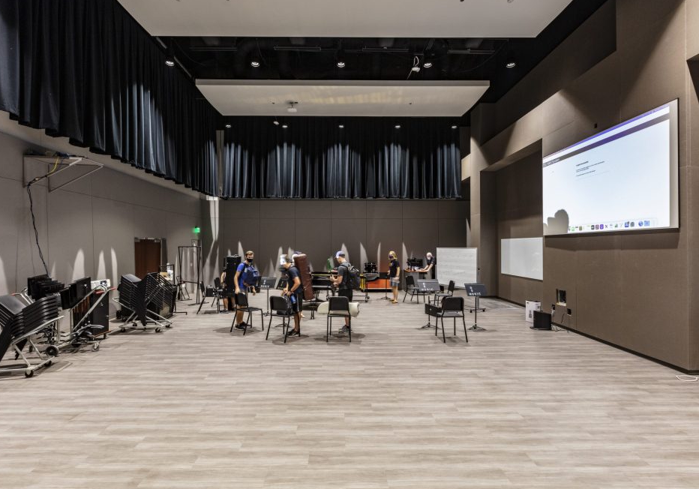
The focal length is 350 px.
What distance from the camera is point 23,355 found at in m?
4.40

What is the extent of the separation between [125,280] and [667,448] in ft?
26.2

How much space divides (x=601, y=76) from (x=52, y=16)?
8.58 meters

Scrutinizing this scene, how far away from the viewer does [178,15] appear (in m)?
6.59

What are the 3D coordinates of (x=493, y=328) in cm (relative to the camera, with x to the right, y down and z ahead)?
(295, 172, 720)

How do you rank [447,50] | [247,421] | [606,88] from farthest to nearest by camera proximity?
[447,50] → [606,88] → [247,421]

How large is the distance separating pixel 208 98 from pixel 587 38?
9490 mm

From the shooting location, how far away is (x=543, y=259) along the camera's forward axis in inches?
307

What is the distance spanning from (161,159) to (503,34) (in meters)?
8.01

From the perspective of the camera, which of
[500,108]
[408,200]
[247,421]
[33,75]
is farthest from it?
[408,200]

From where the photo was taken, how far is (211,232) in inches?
546

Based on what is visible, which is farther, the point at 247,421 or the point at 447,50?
the point at 447,50

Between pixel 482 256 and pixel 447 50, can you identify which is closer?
pixel 447 50

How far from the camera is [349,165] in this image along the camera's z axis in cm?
1363

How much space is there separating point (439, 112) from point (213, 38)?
7.03 m

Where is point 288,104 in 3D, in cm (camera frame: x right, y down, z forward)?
(-191, -435, 1086)

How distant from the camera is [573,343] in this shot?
19.8 feet

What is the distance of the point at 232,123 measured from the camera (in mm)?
13186

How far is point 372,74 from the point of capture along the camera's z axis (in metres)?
9.94

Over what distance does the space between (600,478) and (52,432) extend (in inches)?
173

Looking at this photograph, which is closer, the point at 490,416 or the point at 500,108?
the point at 490,416

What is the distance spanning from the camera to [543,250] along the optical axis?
777cm

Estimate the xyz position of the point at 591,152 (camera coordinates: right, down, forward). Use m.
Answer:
(4.21, -1.60, 6.18)
